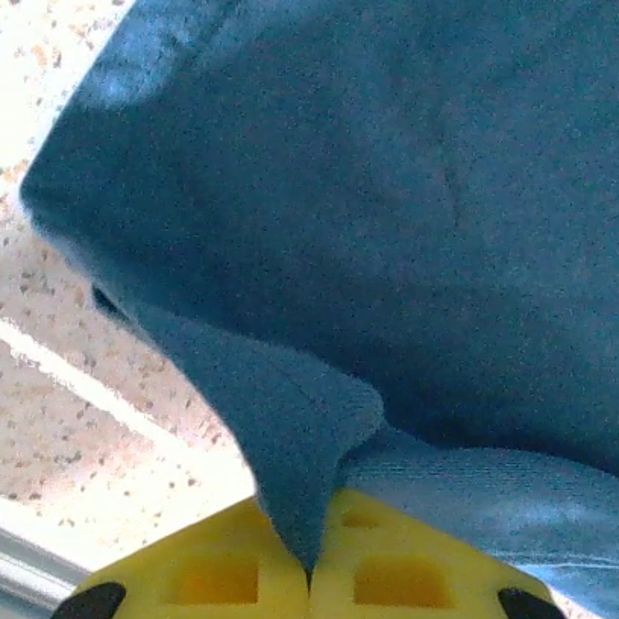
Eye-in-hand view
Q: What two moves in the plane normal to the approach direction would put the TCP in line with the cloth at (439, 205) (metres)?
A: right by 0.039 m; up by 0.018 m
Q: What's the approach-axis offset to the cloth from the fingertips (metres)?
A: 0.107 m
